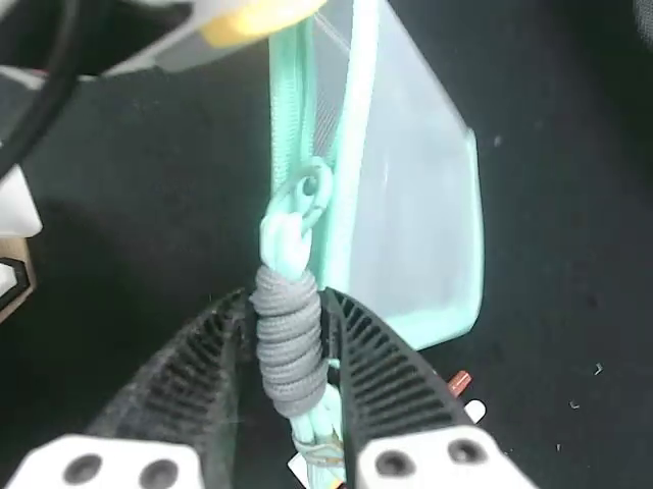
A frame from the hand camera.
Could you tell me how far apart pixel (x=567, y=284) and pixel (x=237, y=195) really are?
approx. 230 mm
Given 400 mm, is pixel (x=567, y=284) nearer the camera than that?
yes
distance camera pixel (x=305, y=388)
approx. 126 mm
Which of pixel (x=237, y=195) and pixel (x=394, y=405) is the camera farther from?
pixel (x=237, y=195)
What's the camera's distance to pixel (x=421, y=473)?
approx. 72 mm
How far does the camera sit from pixel (x=596, y=57)?
approx. 351 mm
Pixel (x=122, y=261) closer than 100 mm to the lens?
no
What's the 3D distance pixel (x=596, y=57) to pixel (x=122, y=261)?
approx. 361 mm
